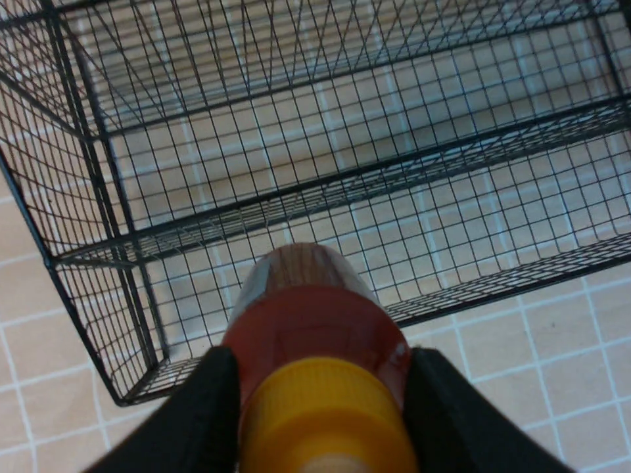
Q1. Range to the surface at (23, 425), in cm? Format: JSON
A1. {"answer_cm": 37.0}

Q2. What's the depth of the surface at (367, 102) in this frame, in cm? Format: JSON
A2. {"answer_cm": 40.5}

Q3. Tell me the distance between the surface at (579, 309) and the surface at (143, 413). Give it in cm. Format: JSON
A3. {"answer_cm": 29.9}

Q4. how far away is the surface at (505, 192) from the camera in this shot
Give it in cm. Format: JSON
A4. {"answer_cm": 41.0}

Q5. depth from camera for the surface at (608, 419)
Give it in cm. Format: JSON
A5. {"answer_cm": 40.8}

